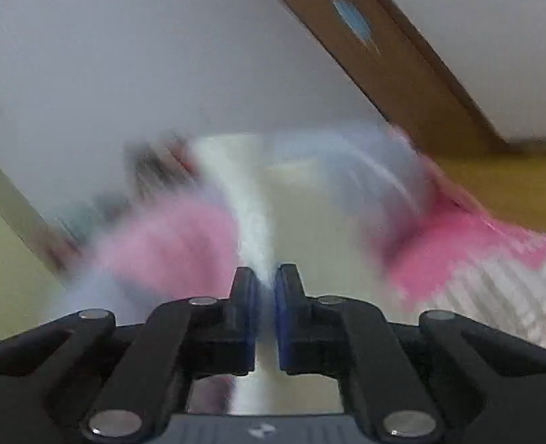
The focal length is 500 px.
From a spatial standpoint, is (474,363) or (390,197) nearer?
(474,363)

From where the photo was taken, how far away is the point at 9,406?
0.058 metres

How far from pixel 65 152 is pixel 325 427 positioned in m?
2.460

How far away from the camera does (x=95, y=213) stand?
91.25 inches

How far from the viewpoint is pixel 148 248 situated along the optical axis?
66.7 cm

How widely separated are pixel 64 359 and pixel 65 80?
2.485 meters

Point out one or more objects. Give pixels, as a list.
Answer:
- sleeve (253, 206)

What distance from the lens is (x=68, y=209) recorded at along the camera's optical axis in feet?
7.547

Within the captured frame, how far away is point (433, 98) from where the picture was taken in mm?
1900

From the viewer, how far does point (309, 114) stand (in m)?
2.405

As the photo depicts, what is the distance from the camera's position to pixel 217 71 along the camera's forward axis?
2.318 metres

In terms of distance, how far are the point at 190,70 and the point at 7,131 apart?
3.231ft

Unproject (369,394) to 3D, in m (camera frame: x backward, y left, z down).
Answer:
(-0.068, -0.014, 0.025)

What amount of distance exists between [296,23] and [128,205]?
1.210 meters

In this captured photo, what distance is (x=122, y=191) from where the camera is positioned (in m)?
2.330

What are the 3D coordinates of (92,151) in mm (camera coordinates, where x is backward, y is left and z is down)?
(-2289, 872, -330)

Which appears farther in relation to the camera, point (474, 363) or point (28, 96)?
point (28, 96)

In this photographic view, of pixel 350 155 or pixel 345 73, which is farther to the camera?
pixel 345 73
